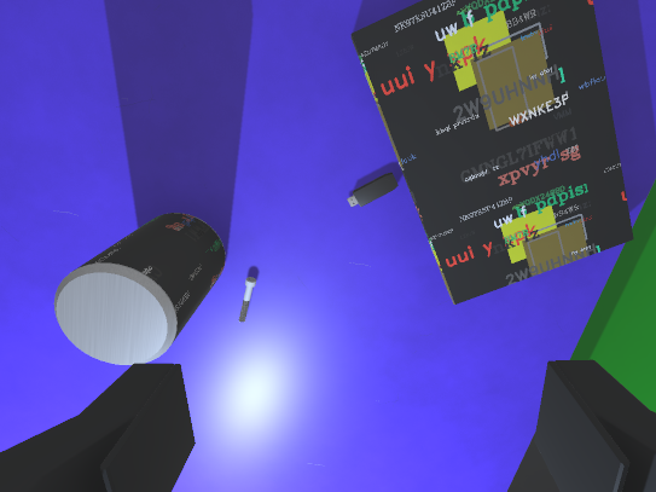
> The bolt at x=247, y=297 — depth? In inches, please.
14.3in
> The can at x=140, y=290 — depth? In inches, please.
9.7in
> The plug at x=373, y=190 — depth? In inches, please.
12.6in
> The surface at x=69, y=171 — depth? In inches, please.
13.3in
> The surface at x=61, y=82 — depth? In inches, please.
12.3in
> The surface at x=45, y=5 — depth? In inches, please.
11.6in
